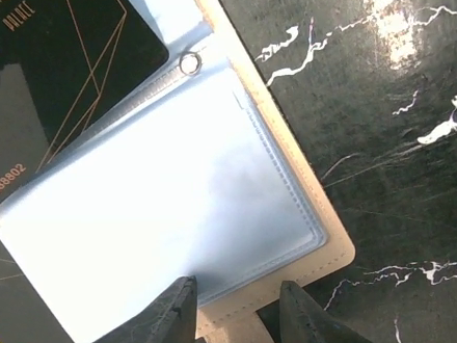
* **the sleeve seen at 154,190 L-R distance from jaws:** Left 2.6 cm.
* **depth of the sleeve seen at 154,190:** 14.4 cm.
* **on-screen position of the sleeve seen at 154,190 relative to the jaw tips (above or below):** Above.
